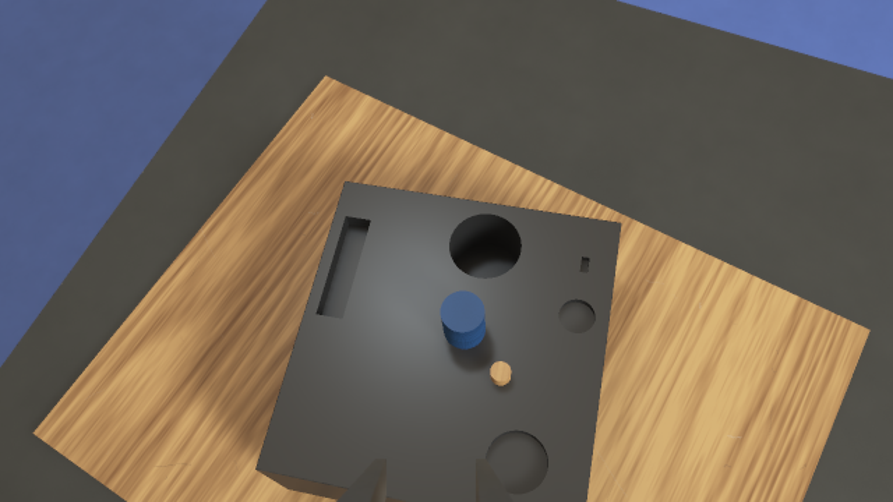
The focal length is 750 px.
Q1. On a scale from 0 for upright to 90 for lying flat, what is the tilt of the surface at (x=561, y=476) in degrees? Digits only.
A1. 90

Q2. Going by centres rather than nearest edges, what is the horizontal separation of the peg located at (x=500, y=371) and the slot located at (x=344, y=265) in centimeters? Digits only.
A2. 10.8

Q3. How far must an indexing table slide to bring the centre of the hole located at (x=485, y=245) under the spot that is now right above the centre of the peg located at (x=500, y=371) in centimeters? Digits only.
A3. 7.6

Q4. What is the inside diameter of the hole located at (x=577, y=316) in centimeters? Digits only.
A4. 1.9

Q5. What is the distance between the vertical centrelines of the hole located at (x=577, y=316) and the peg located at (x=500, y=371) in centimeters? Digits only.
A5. 5.3

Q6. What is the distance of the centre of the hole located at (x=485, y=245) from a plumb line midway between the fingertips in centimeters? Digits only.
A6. 16.0

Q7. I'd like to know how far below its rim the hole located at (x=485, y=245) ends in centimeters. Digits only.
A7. 4.0

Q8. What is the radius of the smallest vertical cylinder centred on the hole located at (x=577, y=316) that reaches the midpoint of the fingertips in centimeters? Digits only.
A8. 13.1

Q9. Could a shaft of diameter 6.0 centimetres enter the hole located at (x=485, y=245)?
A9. nope

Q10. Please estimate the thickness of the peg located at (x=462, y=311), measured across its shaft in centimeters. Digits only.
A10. 2.2

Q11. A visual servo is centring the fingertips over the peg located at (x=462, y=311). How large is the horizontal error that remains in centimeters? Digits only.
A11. 11.0

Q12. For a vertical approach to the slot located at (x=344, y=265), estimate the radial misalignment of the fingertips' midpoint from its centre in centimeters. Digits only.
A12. 16.4

